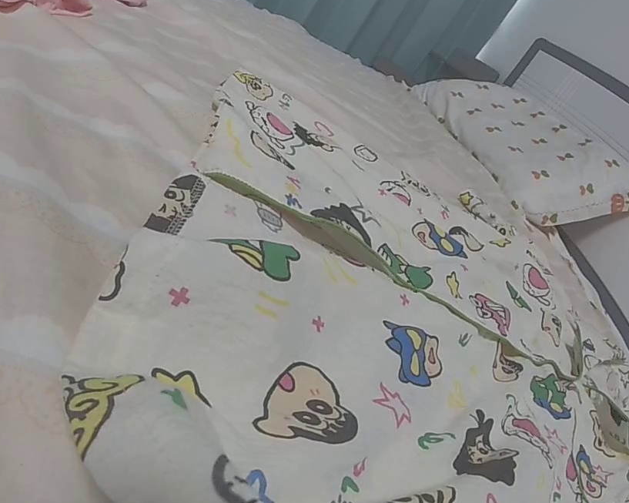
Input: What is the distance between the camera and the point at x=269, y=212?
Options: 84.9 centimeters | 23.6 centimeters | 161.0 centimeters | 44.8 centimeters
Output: 23.6 centimeters
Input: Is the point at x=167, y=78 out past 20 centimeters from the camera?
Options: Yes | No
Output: Yes
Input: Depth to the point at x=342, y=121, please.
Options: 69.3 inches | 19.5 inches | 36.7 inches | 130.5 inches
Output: 19.5 inches
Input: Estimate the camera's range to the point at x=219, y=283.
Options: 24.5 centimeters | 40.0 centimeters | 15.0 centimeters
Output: 15.0 centimeters
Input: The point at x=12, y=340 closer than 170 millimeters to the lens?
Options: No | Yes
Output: Yes
